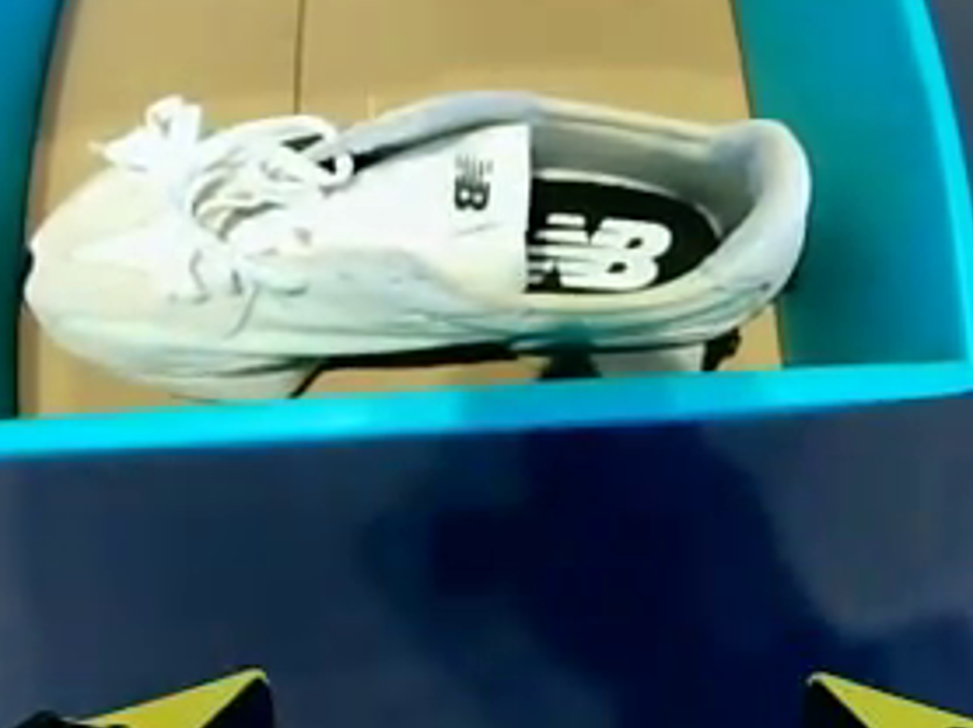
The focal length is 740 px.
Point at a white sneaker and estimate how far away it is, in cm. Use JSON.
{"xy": [456, 225], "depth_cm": 20.1}
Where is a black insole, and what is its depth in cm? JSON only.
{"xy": [603, 239], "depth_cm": 26.3}
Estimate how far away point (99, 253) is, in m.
0.228
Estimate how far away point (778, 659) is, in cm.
31.1
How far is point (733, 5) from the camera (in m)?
0.315
